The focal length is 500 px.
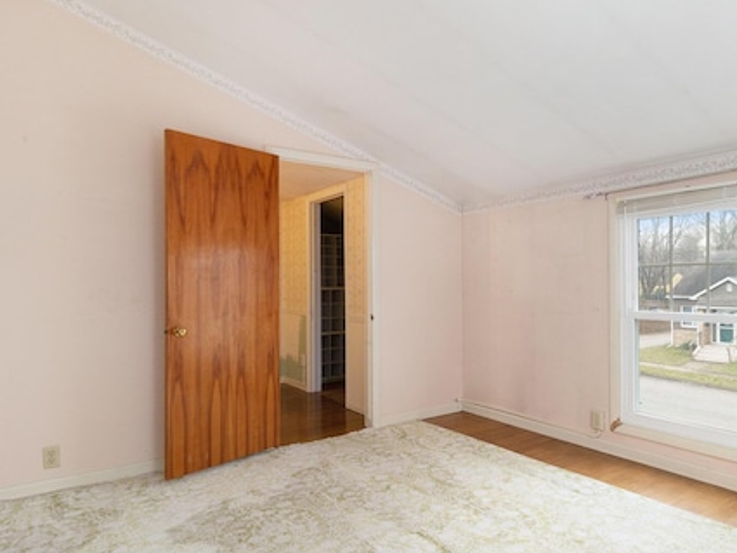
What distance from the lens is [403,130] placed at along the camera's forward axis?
383 cm

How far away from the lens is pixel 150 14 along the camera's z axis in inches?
128

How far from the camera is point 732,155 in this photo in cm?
286

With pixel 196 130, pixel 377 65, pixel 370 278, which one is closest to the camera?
pixel 377 65

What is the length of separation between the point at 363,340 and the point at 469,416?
4.14 feet

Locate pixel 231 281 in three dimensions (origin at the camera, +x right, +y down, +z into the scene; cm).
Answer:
(-92, 4, 355)

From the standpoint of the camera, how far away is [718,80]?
7.74 ft

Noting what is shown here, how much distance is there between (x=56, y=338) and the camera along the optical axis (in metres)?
3.25

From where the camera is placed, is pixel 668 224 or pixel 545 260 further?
pixel 545 260

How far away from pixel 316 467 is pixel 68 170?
97.2 inches

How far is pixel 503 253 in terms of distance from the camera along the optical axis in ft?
14.9

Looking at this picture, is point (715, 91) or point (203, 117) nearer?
point (715, 91)

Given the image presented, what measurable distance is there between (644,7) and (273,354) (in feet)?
10.1

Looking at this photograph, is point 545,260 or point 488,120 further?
point 545,260

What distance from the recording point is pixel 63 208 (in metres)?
3.28

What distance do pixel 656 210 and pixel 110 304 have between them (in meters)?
3.72

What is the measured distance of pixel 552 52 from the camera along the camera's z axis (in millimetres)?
2525

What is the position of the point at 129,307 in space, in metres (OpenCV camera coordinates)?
(-1.56, 0.21, 3.46)

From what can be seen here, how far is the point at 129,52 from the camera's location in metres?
3.48

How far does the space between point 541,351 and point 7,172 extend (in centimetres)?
393

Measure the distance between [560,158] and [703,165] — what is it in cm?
92

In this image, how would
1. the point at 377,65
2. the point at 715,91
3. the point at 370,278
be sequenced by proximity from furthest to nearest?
1. the point at 370,278
2. the point at 377,65
3. the point at 715,91

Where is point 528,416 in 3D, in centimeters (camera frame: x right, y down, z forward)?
(142, 124, 426)
